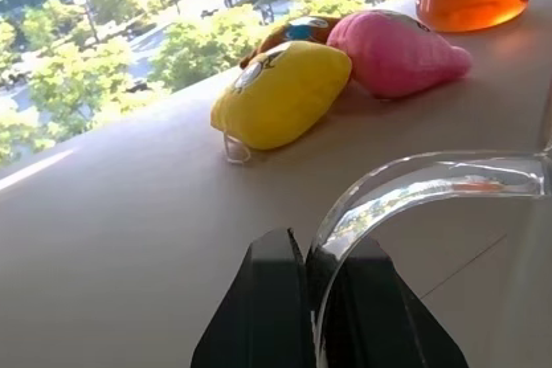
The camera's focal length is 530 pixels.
the pink toy - width: 5.5 cm
length of the pink toy: 7.9 cm
